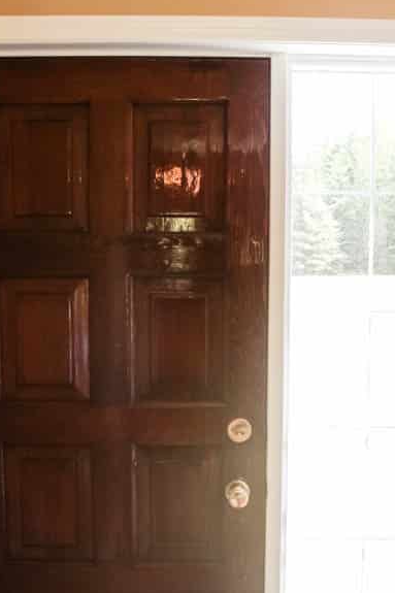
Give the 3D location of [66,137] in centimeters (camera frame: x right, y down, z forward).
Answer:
(-35, -43, 218)

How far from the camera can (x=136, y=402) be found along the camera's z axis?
2.19 m

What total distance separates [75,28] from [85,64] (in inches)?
4.9

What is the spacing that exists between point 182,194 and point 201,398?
0.57 m

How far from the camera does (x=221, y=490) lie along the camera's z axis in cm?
221

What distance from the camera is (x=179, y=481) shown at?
7.25ft

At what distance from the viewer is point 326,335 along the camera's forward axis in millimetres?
2238

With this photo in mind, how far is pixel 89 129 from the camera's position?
2.18 m

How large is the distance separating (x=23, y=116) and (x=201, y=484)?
113 centimetres

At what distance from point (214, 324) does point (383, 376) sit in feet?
1.70

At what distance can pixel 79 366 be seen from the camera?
220cm

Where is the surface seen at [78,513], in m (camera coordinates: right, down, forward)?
(-0.34, 0.62, 2.22)

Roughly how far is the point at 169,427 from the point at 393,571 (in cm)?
80

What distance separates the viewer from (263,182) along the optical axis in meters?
2.16

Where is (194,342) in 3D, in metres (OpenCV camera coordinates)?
(-0.01, 0.13, 2.19)

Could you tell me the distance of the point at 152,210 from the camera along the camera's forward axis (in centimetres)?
218

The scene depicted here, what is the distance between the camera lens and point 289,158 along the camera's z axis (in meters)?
2.20

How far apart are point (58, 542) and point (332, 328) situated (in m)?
1.00
